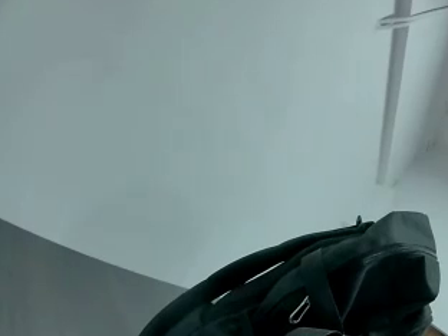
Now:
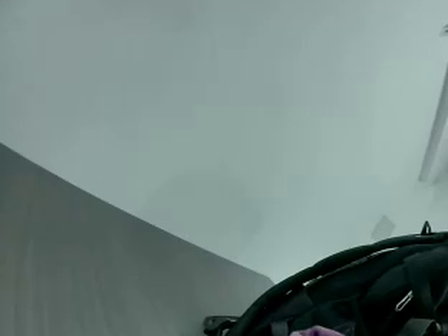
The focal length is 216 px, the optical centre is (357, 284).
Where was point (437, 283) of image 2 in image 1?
[341, 282]
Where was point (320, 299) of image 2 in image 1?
[211, 317]
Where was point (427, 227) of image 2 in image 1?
[358, 222]
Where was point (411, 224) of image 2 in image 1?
hidden
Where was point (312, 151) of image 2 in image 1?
[245, 159]
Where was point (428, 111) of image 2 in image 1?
[374, 110]
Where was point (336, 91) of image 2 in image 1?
[263, 93]
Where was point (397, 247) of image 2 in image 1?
[305, 246]
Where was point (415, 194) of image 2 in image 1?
[374, 197]
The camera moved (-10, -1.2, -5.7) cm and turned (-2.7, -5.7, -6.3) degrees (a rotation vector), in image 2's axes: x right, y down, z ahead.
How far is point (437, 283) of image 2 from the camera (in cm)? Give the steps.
Same point in image 1: (341, 282)
Lens distortion: small
Without the rotation = (341, 282) rotated by (2.7, 5.7, 6.3) degrees = (363, 271)
Disparity in x = 363 − 437 = -74 px
Pixels from centre = 363 − 357 = 6 px
Depth = (focal length × move right − pixels from centre × move ahead) / disparity = (216 × (-10) − 6 × (-5.7)) / (-74) = (-2160 − (-34.2)) / (-74) = -2125.8 / (-74) = 28.7 cm
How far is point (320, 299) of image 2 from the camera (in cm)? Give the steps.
Same point in image 1: (211, 317)
Lens distortion: too large to triangulate
Estimated depth ≈ 29.7 cm
